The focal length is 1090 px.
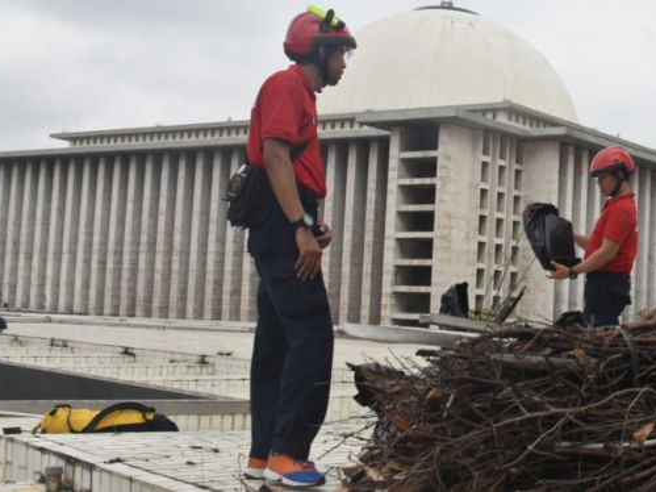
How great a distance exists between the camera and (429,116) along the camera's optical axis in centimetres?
3544

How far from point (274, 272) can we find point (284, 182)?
0.37 meters

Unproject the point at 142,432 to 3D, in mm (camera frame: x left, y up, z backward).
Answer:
(1042, -1046, -6145)

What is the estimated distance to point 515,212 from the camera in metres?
39.5

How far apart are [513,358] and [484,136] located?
34.7 meters

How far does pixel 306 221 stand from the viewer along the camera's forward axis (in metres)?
4.34

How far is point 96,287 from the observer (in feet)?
163

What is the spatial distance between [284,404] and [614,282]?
2.55 meters

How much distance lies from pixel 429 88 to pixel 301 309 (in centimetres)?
4591

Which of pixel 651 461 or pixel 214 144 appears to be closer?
pixel 651 461

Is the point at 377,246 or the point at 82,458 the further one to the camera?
the point at 377,246

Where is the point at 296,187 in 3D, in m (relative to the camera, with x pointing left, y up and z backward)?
(0.13, 0.24, -4.45)

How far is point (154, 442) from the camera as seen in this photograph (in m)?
5.57

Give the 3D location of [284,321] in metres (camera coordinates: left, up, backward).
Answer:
(0.17, -0.30, -4.38)

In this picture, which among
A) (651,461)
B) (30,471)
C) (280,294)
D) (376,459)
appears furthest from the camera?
(30,471)

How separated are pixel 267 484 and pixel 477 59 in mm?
48445

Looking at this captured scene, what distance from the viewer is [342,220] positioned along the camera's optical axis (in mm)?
41659

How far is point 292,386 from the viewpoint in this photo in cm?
432

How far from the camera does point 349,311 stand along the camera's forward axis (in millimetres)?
39433

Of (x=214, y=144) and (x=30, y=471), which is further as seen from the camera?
(x=214, y=144)

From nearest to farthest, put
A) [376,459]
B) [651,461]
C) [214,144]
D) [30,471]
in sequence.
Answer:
[651,461] < [376,459] < [30,471] < [214,144]

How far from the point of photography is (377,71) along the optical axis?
5070 cm

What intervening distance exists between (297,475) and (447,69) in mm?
47183
